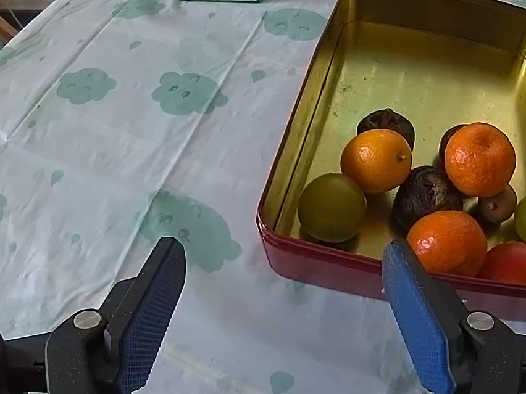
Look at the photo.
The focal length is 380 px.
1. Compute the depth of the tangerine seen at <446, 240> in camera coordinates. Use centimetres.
15.8cm
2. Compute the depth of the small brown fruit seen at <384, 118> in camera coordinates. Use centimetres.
22.5cm
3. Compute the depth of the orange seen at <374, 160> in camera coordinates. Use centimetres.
18.9cm
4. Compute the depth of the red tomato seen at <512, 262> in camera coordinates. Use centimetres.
15.9cm
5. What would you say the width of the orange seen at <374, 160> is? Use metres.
0.035m
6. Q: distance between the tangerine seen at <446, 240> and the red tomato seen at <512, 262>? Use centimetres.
4.3cm
